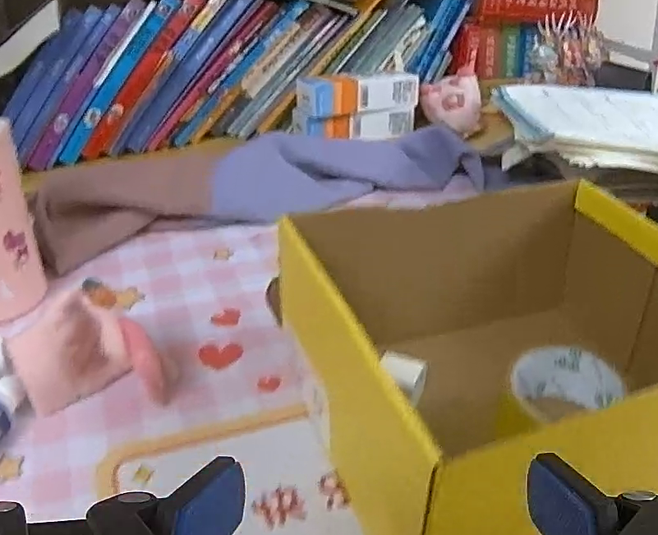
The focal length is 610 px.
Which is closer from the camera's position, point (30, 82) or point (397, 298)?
point (397, 298)

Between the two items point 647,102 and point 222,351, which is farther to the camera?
point 647,102

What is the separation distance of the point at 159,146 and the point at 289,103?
0.174 meters

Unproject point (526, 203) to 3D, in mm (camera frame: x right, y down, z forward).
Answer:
(146, -49, 438)

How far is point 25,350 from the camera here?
1.237ft

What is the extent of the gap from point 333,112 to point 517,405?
47.6 centimetres

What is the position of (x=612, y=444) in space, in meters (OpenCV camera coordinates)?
(0.124, 0.077, 0.241)

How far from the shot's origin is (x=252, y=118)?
77.3 cm

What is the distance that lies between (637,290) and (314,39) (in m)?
0.519

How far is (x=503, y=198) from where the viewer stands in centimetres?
43.0

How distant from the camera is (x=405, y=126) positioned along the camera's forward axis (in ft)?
2.552

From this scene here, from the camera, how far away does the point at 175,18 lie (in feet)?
2.233

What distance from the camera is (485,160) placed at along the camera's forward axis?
74.4 centimetres

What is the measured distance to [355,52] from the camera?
765 millimetres

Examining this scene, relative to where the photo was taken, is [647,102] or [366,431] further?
[647,102]

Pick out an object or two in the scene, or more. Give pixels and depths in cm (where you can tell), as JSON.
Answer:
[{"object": "yellow cardboard box", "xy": [496, 505], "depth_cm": 23.2}, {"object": "purple cloth", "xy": [305, 178], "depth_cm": 67.1}, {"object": "white charger cube", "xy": [405, 372]}, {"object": "pink plush toy", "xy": [91, 351], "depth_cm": 40.7}]

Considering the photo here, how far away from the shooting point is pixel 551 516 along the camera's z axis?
0.116m

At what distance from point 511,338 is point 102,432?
0.313m
